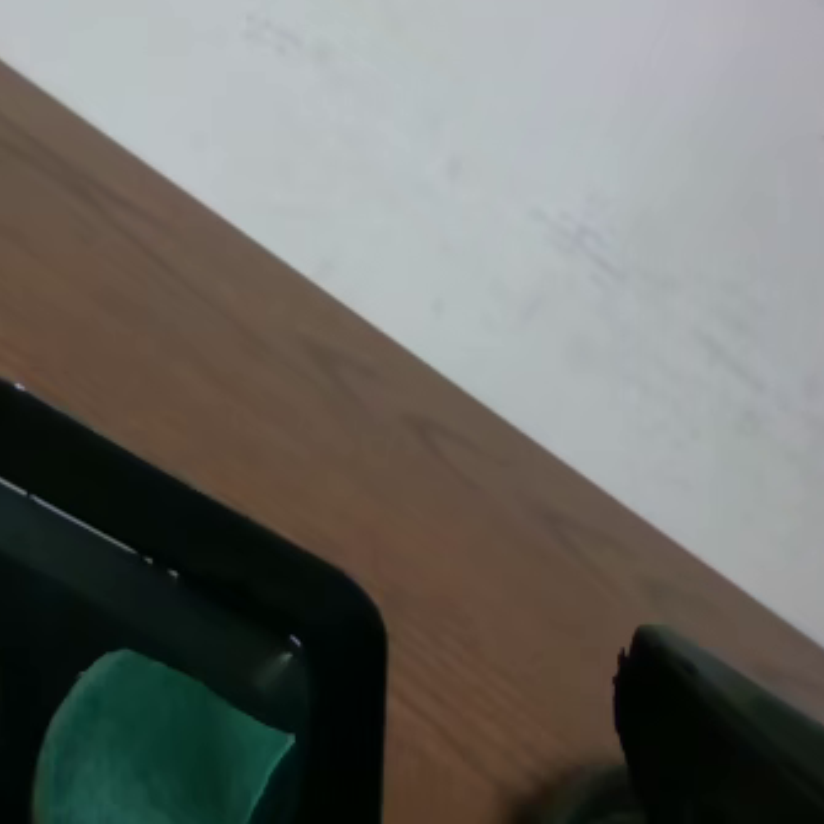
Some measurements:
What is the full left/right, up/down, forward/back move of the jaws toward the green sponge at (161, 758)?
0.042 meters to the left, 0.122 meters down and 0.084 meters forward, gripper frame.

